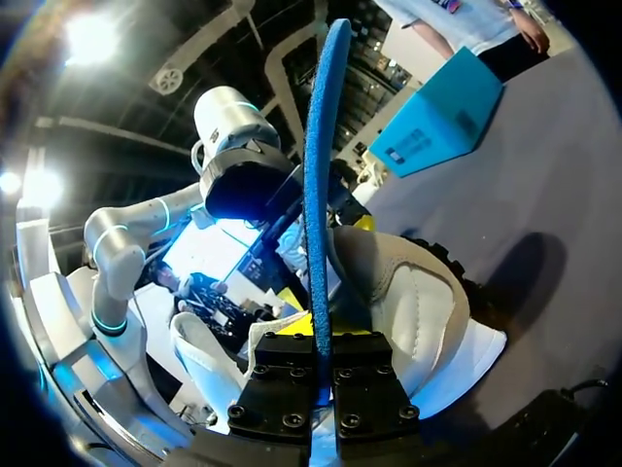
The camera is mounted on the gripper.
From where this photo was taken, how far away is the spot at (x=348, y=148)? Tell me briefly. Roughly 7.21 metres from the viewpoint.
How much farther away does the spot at (x=192, y=94) sit than the spot at (x=184, y=214)? Tell me briefly. About 2.74 metres further away.
For this photo, is the spot at (x=188, y=197) or the spot at (x=293, y=109) closer to the camera? Tell me briefly. Looks like the spot at (x=188, y=197).
Let me know the depth of the spot at (x=346, y=119). Tell me briefly. 6.98 metres, roughly.
